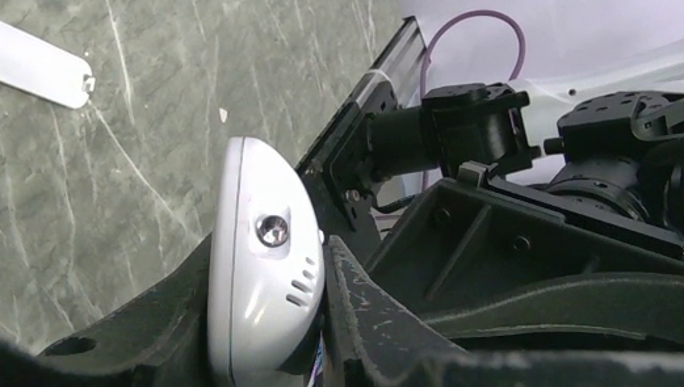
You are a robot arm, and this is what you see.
[request] Where along the depth axis is the spot at (58,290), counting from the camera, in centimetres? Spell it out.
[reply] twenty-five centimetres
[request] Am I right that the spot at (378,349) is closer to the camera than the spot at (481,13), or not? Yes or no?
[reply] yes
[request] Let me know the depth of the spot at (327,179). Report lengths in centimetres. Spell it out.
[reply] forty-eight centimetres
[request] I want to know how far the spot at (239,295) is from the camera. Report lengths in centimetres. Spell it out.
[reply] nine centimetres
[request] Could you estimate how far the spot at (345,226) is from the camera, in centimetres? Spell it out.
[reply] forty-nine centimetres
[request] Give me the depth of the spot at (142,126). Report lengths in centimetres. Spell it out.
[reply] thirty-one centimetres
[request] How much distance lies between the spot at (142,126) and the spot at (239,295), point to point, in centimetres? Spell it out.
[reply] twenty-four centimetres
